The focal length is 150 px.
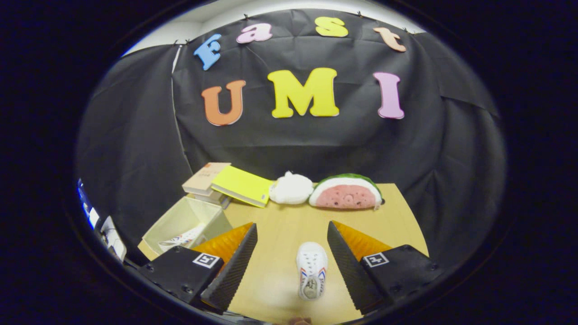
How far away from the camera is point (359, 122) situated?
63.5 cm

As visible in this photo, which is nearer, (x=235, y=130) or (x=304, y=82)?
(x=304, y=82)

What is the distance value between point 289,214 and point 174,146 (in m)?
0.96

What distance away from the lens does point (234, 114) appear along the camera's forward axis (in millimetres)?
719

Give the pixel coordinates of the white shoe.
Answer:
[311,275]

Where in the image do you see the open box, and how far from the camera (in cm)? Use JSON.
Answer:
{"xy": [187, 223], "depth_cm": 40.3}

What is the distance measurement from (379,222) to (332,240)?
1.443 feet

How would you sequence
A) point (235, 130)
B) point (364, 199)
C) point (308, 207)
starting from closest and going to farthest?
point (364, 199), point (308, 207), point (235, 130)

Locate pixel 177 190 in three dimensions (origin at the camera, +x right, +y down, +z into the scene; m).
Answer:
(-0.880, 0.209, 0.831)

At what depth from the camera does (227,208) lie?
58.4 centimetres

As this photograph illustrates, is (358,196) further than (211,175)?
No

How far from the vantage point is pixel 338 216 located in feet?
1.66

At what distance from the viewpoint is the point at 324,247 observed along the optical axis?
37.7cm

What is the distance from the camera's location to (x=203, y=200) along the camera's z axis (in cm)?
54.6

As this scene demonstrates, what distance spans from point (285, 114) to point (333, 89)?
28.3cm

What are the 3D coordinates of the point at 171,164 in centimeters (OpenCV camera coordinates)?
(-88.0, -1.5, 77.7)

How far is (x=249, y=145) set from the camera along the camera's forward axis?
79.1 cm

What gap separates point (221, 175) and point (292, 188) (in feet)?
1.06

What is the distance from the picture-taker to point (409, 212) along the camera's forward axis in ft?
1.41
